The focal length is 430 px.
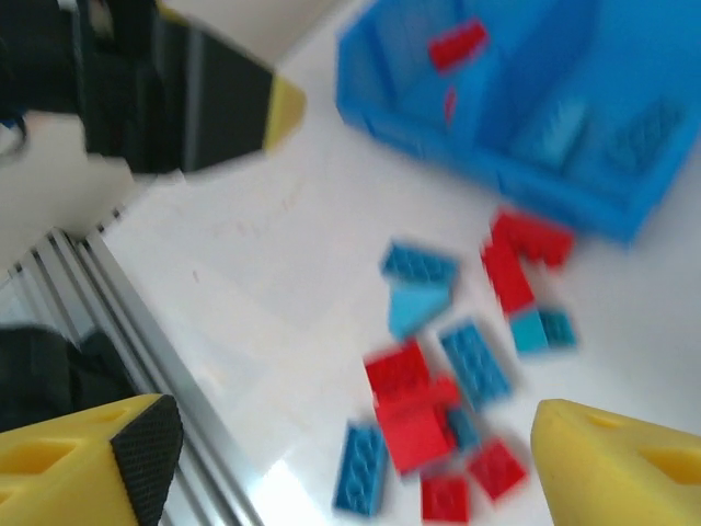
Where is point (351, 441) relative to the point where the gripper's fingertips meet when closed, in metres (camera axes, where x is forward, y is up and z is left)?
(0.238, -0.104, -0.001)

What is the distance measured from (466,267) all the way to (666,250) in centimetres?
15.5

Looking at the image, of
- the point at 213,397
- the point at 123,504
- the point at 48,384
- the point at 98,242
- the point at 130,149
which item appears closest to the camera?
the point at 123,504

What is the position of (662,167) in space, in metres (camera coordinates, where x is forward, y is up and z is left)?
(0.271, 0.061, -0.200)

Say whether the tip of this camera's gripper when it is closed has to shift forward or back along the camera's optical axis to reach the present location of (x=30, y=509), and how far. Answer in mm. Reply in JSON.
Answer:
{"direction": "back", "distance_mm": 40}

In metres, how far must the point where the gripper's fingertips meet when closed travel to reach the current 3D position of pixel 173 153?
0.14

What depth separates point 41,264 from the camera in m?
0.59

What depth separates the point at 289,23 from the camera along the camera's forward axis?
2.233ft

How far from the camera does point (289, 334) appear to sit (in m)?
0.41

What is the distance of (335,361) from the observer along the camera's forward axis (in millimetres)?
387

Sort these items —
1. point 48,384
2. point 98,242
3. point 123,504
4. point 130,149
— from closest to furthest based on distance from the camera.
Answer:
point 123,504 < point 130,149 < point 48,384 < point 98,242

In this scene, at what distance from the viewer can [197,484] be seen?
1.251ft

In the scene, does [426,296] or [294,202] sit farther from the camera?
[294,202]

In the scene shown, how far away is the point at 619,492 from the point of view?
0.07 meters

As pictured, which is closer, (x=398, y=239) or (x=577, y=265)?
(x=577, y=265)

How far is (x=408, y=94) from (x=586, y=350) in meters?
0.33

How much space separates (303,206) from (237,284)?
4.40 inches

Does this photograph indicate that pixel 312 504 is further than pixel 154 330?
No

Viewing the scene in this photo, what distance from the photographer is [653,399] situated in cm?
29.8

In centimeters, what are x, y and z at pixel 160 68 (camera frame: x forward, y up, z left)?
(16.4, 7.5, 7.2)

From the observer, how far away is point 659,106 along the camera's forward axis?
1.263 feet

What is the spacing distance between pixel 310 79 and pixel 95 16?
1.433 feet

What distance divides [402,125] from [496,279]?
172mm

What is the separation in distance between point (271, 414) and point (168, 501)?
0.400 feet

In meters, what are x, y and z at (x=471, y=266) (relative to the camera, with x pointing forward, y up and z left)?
(0.384, -0.003, -0.110)

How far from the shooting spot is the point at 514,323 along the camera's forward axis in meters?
0.34

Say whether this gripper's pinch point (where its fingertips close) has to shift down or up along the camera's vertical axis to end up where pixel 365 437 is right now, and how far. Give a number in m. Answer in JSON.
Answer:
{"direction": "down", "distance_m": 0.100}
